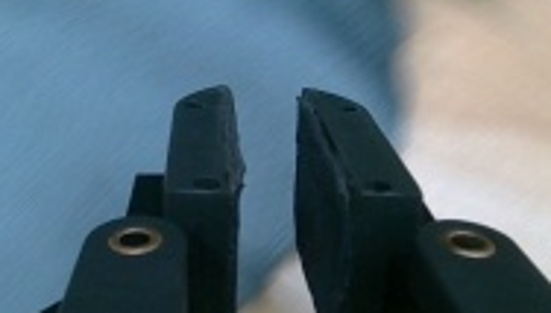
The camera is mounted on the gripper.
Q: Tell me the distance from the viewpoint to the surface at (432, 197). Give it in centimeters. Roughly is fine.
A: 14 centimeters
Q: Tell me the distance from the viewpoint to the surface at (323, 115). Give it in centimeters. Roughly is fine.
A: 9 centimeters
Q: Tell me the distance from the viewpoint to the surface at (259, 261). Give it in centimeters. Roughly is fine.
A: 11 centimeters
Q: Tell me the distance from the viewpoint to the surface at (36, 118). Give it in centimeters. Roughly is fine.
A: 13 centimeters
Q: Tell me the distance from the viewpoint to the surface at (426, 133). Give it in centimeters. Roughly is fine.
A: 15 centimeters
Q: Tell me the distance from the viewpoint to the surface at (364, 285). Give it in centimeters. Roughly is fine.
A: 8 centimeters
